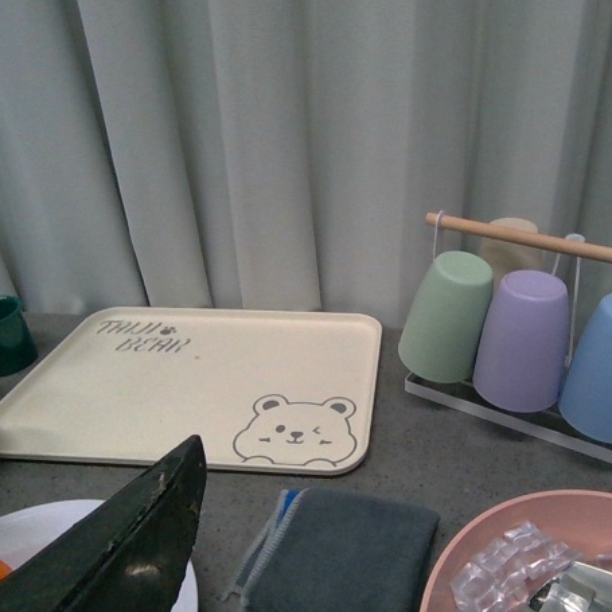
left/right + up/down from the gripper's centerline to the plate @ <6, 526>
left: 11.5 in, then down: 10.6 in
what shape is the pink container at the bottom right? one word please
round
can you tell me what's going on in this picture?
a dark gripper finger reaches over a grey speckled surface with a bear-print tray, some pastel cups hung on a rack, a folded cloth and a couple of dishes, all in front of a pale curtain.
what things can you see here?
there's a cream tray, a rack of cups, a folded grey cloth, a pink bowl with clear plastic pieces, a white dish, a dark green cup and a curtain.
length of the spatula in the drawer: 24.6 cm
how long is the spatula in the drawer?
the spatula in the drawer is 24.6 cm long.
